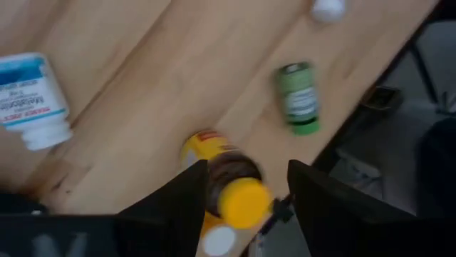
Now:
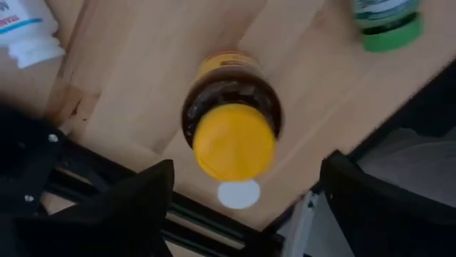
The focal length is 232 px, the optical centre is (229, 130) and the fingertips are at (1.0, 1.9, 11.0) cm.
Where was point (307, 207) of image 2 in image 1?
[258, 247]
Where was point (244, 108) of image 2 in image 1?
[249, 180]
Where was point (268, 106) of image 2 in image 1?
[253, 172]
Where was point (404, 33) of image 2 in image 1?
[312, 126]
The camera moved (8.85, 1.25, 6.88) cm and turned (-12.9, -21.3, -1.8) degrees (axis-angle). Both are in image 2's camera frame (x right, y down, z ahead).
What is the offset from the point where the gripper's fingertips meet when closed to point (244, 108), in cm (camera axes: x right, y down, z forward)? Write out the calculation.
In image 1: (249, 180)
Lens distortion: small
Without the rotation = (249, 180) rotated by (12.9, 21.3, 1.8) degrees = (341, 131)
Parallax in x = 341 − 244 = 97 px
Pixels from centre = 341 − 229 = 112 px
Depth = (focal length × move right − pixels from centre × move ahead) / parallax = (232 × 8.85 − 112 × 6.88) / 97 = (2053.2 − 770.56) / 97 = 1282.64 / 97 = 13.2 cm
Right of the camera = (x − centre x) × depth / focal length = (244 − 229) × 13.2 / 232 = 0.9 cm
Down from the camera = (y − centre y) × depth / focal length = (108 − 130) × 13.2 / 232 = -1.3 cm
From the fingertips = (right, down, depth) − fingertips = (0.9, -1.3, 13.2) − (1.0, 1.9, 11.0) = (-0.1, -3.2, 2.2) cm
Between the fingers? no
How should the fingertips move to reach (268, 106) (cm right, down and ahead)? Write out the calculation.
In image 1: (253, 172)
Lens distortion: small
Without the rotation = (253, 172) rotated by (12.9, 21.3, 1.8) degrees = (347, 123)
Parallax in x = 347 − 268 = 79 px
Pixels from centre = 347 − 229 = 118 px
Depth = (focal length × move right − pixels from centre × move ahead) / parallax = (232 × 8.85 − 118 × 6.88) / 79 = (2053.2 − 811.84) / 79 = 1241.36 / 79 = 15.7 cm
Right of the camera = (x − centre x) × depth / focal length = (268 − 229) × 15.7 / 232 = 2.6 cm
Down from the camera = (y − centre y) × depth / focal length = (106 − 130) × 15.7 / 232 = -1.6 cm
From the fingertips = (right, down, depth) − fingertips = (2.6, -1.6, 15.7) − (1.0, 1.9, 11.0) = (1.6, -3.5, 4.7) cm
Between the fingers? no
